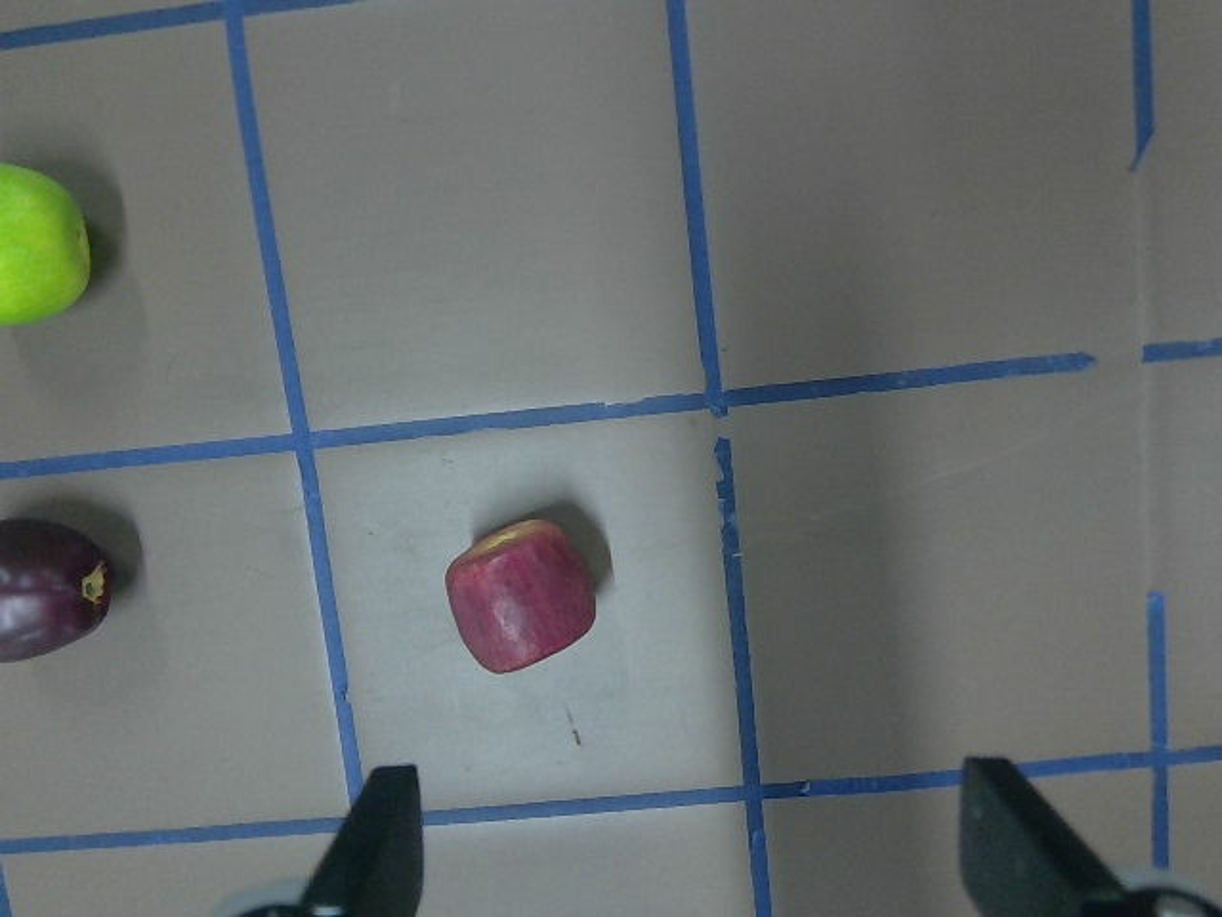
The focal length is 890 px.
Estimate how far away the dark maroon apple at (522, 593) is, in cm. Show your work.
Physical size ≈ 7.2 cm
Endpoints: (458, 625), (583, 563)
Size in the image = √((583 - 458)² + (625 - 563)²) = 140 px
Distance = focal length × physical size / size in the image = 890 × 7.2 / 140 = 45.8 cm
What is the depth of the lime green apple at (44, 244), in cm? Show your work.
Physical size ≈ 7.0 cm
Endpoints: (44, 176), (44, 316)
Size in the image = 316 - 176 = 140 px
Distance = focal length × physical size / size in the image = 890 × 7.0 / 140 = 44.5 cm
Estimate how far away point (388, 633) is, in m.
0.527
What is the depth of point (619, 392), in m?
0.500
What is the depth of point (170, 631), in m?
0.532
